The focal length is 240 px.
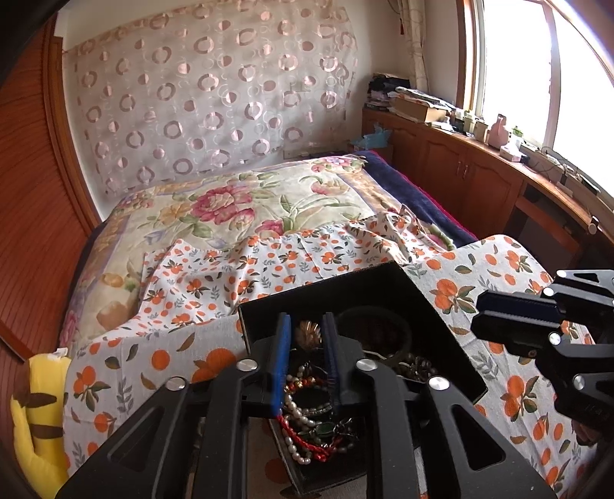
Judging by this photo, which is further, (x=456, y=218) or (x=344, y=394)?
(x=456, y=218)

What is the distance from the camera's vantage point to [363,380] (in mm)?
72

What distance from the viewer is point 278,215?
32.61 inches

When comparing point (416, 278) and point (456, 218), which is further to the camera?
point (456, 218)

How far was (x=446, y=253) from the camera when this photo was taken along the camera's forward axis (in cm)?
26.6

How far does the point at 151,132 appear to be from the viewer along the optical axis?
50.91 inches

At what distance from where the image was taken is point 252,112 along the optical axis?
152.5 centimetres

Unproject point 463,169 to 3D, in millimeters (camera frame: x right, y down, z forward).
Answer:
(930, -546, 1103)

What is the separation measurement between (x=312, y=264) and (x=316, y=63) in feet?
5.644

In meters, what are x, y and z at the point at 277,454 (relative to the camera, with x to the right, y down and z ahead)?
(-0.021, 0.137, 0.125)

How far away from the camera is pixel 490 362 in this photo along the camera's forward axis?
159mm

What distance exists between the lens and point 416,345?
0.166 meters

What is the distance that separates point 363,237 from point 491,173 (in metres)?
0.957

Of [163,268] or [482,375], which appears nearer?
[482,375]

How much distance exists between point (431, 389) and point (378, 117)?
6.827 feet

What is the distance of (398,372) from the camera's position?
0.493 ft

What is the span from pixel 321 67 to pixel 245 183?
1.288 m

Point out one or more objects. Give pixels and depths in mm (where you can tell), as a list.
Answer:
- floral quilt (238, 204): 895 mm
- gold brooch (309, 334): 125 mm
- dark bangle (374, 334)
- yellow plush toy (35, 415)
- black jewelry box (403, 284): 171 mm
